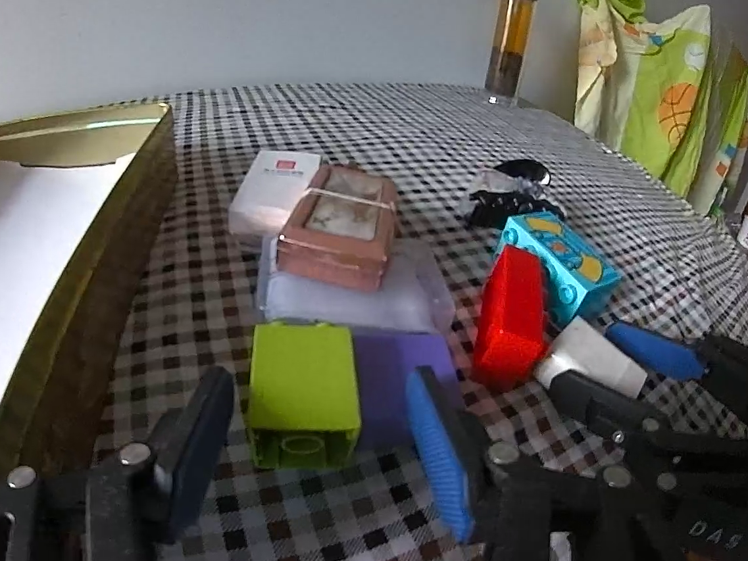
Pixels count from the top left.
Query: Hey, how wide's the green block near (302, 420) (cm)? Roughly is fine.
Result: 3 cm.
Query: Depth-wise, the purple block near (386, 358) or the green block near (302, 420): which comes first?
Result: The green block.
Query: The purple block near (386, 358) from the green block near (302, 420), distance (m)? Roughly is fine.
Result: 0.04 m.
